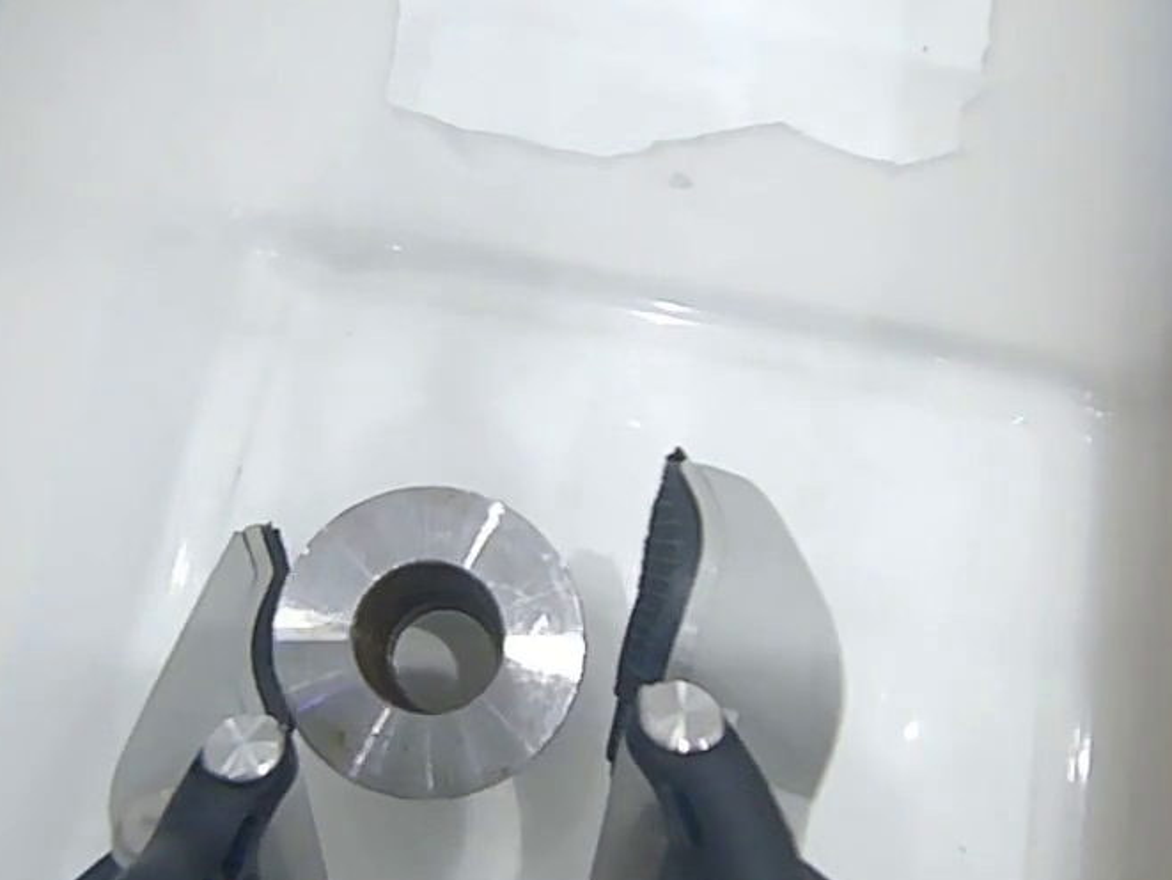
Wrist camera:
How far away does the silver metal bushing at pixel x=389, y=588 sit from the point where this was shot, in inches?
About 4.2 inches.
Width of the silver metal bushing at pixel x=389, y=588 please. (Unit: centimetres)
About 3.7 centimetres.
